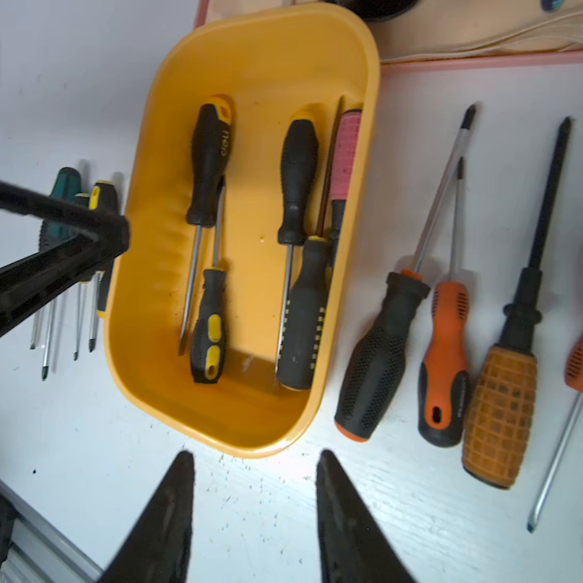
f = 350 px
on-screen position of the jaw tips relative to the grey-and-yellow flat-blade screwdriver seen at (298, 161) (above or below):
below
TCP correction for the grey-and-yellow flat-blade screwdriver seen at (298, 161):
right by 3 cm; up by 4 cm
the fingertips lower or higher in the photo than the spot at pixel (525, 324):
lower
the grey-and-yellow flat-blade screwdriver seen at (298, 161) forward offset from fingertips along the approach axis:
18 cm
